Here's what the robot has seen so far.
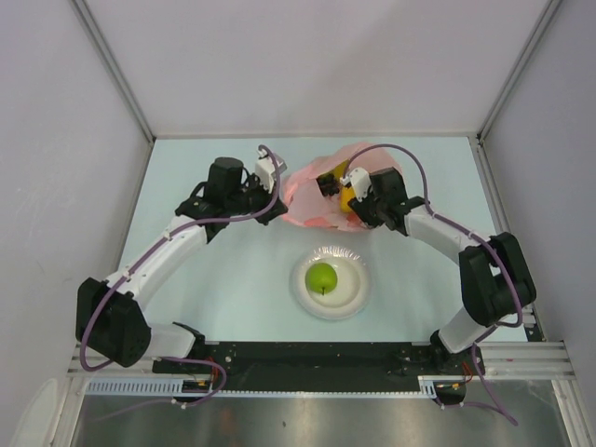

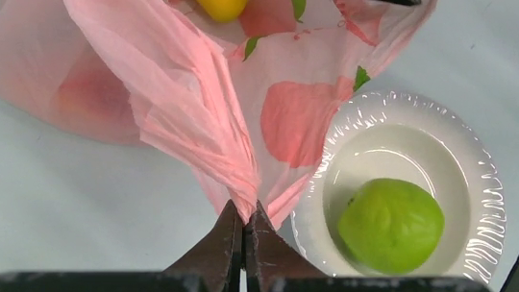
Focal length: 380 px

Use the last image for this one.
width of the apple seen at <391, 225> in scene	74 mm
